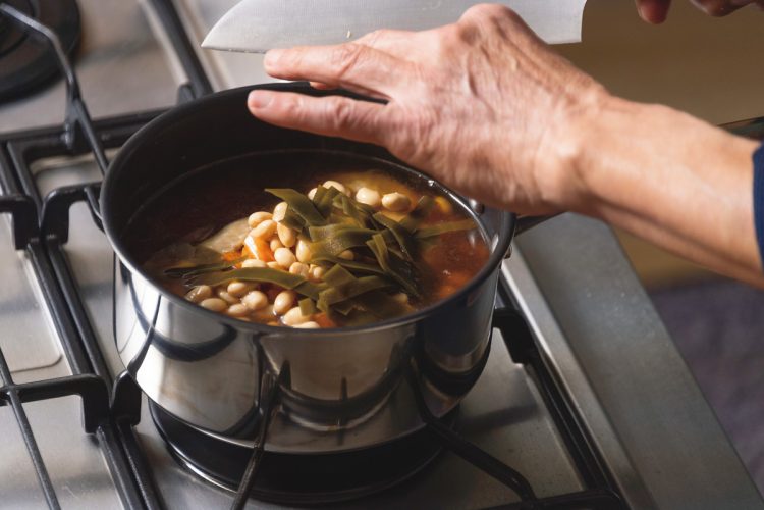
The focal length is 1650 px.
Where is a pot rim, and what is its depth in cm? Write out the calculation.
Position in the image: (258, 326)
Edge pixels: (105, 176), (475, 287)
Size in the image = sqrt((475 - 105)^2 + (287 - 176)^2) = 386 px
True size: about 16.8 cm
Depth = focal length * true size / size in the image = 1650 * 16.8 / 386 = 71.8 cm
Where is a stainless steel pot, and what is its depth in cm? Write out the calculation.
Position in the image: (299, 362)
Edge pixels: (104, 188), (443, 414)
Size in the image = sqrt((443 - 104)^2 + (414 - 188)^2) = 407 px
True size: about 17.5 cm
Depth = focal length * true size / size in the image = 1650 * 17.5 / 407 = 70.9 cm
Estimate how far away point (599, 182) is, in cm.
65.5
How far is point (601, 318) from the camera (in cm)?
87.6
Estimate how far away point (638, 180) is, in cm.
64.3
